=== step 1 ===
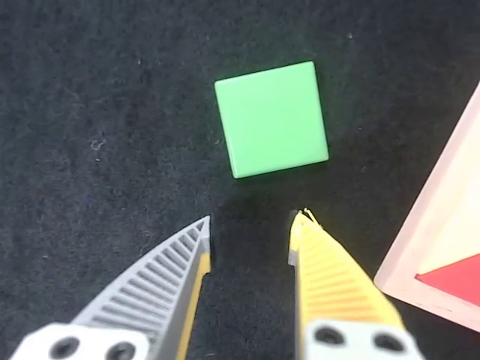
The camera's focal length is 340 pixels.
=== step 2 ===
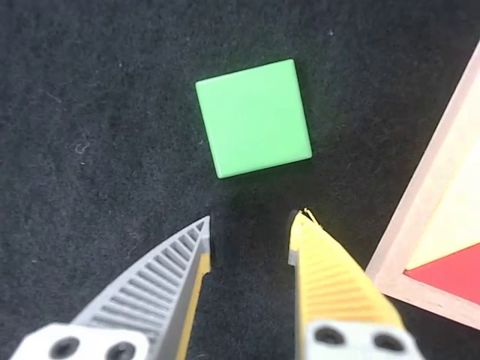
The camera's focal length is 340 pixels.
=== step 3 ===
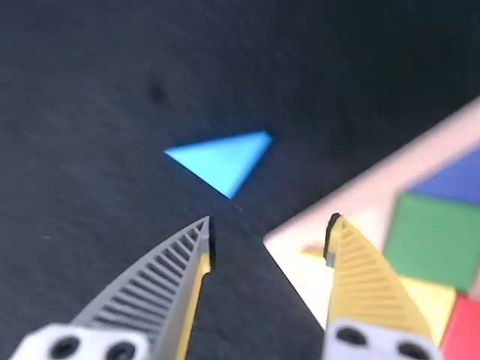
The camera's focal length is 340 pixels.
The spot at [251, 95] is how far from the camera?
14.5 centimeters
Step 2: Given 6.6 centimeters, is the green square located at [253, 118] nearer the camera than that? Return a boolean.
false
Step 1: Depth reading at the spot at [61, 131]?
13.0 centimeters
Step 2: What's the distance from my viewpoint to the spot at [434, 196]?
12.9 centimeters
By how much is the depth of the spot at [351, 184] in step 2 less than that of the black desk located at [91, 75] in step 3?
2.4 centimeters
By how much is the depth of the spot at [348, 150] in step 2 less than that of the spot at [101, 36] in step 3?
2.1 centimeters
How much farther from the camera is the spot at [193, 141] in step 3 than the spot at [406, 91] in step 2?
2.7 centimeters
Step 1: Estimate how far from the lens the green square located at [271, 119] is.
12.0 centimeters
